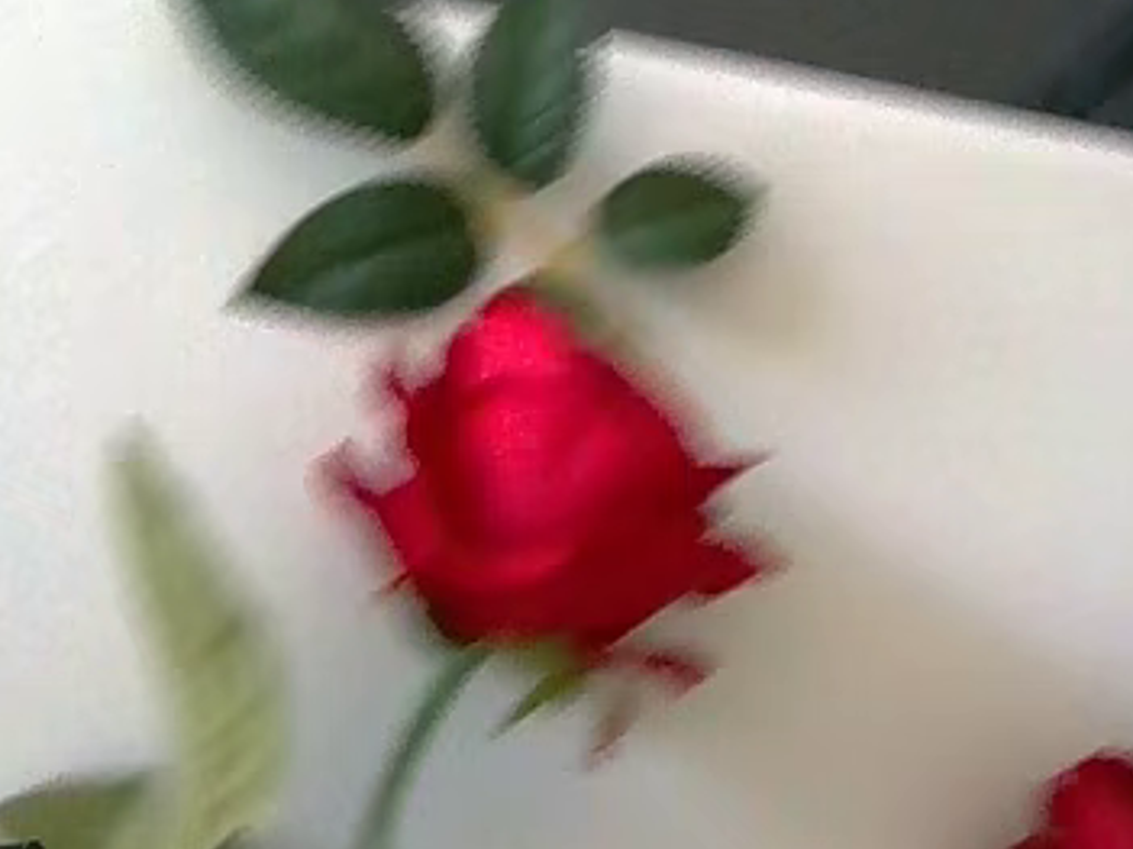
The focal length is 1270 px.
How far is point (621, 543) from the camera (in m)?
0.227
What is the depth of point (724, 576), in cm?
23.8
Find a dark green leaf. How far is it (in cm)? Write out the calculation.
Location: (527, 79)
Opposite edges: (472, 79), (585, 79)
Apparent size = 585 - 472 = 113 px
Real size ≈ 2.9 cm
Distance = focal length * real size / apparent size = 1270 * 2.9 / 113 = 32.6 cm
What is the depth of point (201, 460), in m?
0.279
